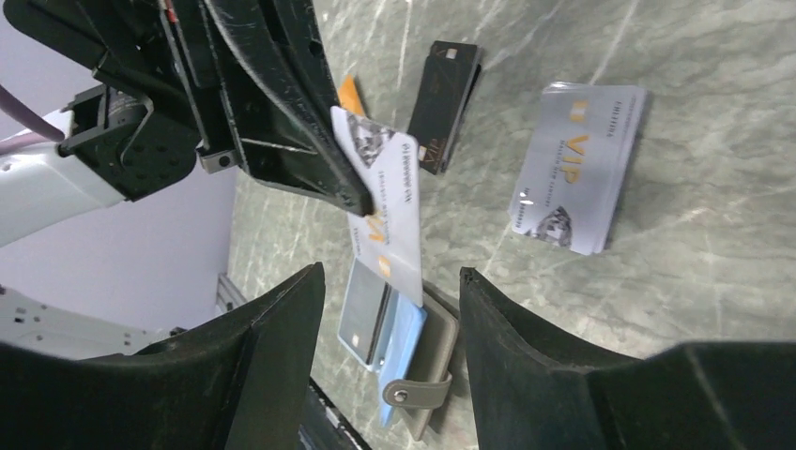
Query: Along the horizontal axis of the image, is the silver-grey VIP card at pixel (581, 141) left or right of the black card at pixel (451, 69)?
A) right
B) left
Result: A
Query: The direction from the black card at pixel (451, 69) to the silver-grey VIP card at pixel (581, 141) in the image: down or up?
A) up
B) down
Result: B
